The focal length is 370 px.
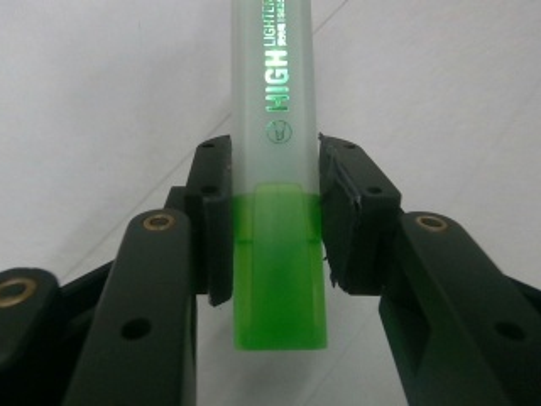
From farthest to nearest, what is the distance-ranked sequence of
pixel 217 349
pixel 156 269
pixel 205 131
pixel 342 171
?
pixel 205 131
pixel 217 349
pixel 342 171
pixel 156 269

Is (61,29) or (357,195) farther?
(61,29)

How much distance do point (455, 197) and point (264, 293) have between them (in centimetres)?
10.0

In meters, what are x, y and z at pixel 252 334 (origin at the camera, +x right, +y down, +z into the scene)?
(-0.004, 0.031, 0.086)

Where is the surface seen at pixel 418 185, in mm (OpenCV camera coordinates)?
(58, -7, 149)

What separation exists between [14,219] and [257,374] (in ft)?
0.353

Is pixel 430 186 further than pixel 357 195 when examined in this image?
Yes

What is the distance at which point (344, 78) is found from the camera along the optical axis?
0.161m

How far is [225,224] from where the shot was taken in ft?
0.263

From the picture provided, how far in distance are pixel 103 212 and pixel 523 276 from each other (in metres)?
0.161

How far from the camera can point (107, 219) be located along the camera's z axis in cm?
13.7

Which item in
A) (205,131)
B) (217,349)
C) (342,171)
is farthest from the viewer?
(205,131)

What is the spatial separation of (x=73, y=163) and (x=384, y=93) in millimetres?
133

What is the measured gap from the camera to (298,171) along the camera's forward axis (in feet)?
0.307

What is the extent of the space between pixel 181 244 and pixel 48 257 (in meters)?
0.091

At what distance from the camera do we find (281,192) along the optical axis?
92 millimetres

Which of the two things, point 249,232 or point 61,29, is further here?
point 61,29

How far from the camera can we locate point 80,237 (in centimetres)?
13.4

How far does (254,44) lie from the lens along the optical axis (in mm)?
99

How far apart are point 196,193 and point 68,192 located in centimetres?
8.6

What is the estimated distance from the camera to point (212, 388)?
0.121 metres

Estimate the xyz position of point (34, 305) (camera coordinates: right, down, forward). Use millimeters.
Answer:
(-38, 16, 56)

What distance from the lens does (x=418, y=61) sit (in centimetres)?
16.8
